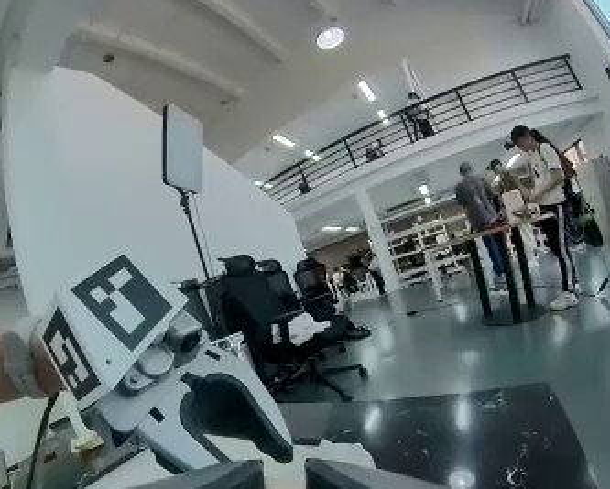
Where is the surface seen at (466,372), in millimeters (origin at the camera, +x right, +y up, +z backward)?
(1052, -753, -1501)

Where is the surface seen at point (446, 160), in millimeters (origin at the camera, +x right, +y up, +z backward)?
(2757, 1757, -5363)

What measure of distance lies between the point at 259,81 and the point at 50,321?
6603mm

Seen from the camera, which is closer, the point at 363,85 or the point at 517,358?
the point at 517,358

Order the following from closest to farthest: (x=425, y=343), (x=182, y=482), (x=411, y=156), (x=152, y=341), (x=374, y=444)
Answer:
(x=182, y=482) < (x=152, y=341) < (x=374, y=444) < (x=425, y=343) < (x=411, y=156)

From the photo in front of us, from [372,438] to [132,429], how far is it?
1.009 feet

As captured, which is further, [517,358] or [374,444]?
[517,358]

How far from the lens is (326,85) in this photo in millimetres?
5824

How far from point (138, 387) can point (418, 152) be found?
6.115m

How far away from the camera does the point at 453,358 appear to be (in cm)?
176.9

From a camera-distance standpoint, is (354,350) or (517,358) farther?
(354,350)

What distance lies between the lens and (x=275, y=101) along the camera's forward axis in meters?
6.009

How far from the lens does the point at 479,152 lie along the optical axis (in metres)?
5.120

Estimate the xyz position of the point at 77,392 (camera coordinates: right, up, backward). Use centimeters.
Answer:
(-14.0, -8.2, -11.9)

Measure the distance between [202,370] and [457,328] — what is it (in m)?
2.731

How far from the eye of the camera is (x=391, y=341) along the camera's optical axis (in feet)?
8.459

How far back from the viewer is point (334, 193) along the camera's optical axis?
623.3 centimetres

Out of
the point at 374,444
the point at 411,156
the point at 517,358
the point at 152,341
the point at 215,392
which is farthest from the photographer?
the point at 411,156

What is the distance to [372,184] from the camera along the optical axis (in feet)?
19.403

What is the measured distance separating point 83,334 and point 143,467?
49.8cm

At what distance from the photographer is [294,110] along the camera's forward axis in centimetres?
612.3

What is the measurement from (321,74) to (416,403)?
6.553 m

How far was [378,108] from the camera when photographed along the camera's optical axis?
20.469 ft
